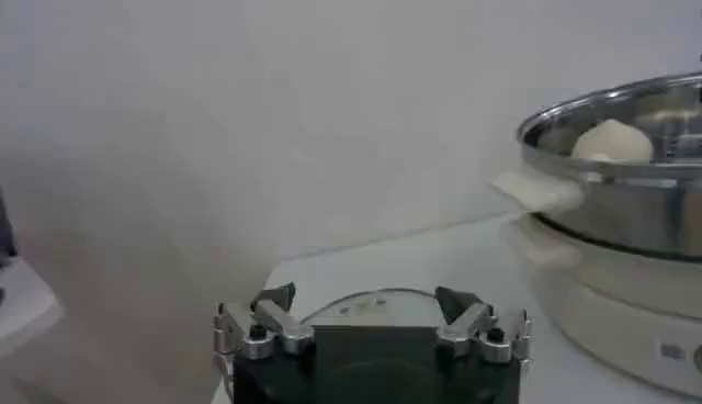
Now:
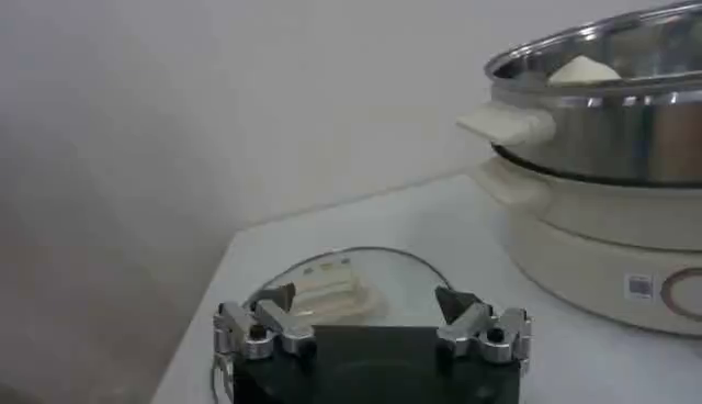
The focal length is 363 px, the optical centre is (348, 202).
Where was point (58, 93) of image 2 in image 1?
[125, 137]
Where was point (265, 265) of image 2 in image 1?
[303, 301]
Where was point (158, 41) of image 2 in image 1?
[214, 92]
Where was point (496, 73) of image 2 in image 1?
[526, 135]
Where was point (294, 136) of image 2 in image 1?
[332, 178]
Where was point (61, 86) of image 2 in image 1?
[128, 131]
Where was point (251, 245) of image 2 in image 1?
[288, 280]
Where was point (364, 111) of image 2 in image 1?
[399, 156]
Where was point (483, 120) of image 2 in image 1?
[515, 184]
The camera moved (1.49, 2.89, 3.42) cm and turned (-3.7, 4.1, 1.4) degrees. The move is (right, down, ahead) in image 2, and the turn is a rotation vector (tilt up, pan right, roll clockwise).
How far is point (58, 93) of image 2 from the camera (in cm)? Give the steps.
In image 1: (125, 137)
Lens distortion: small
Without the rotation = (125, 137) rotated by (3.7, -4.1, -1.4) degrees = (82, 115)
Parallax in x = 82 − 58 = 24 px
Pixels from centre = 82 − 348 = -266 px
Depth = (focal length × move right − pixels from centre × move ahead) ÷ parallax = (363 × 1.49 − (-266) × 3.42) ÷ 24 = (540.87 − (-909.72)) ÷ 24 = 1450.59 ÷ 24 = 60.4 cm
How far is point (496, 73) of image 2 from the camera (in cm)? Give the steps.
In image 1: (526, 135)
Lens distortion: small
Without the rotation = (526, 135) rotated by (3.7, -4.1, -1.4) degrees = (495, 109)
Parallax in y = 109 − 73 = 36 px
Pixels from centre = 109 − 202 = -93 px
Depth = (focal length × move down − pixels from centre × move ahead) ÷ parallax = (363 × 2.89 − (-93) × 3.42) ÷ 36 = (1049.07 − (-318.06)) ÷ 36 = 1367.13 ÷ 36 = 38.0 cm
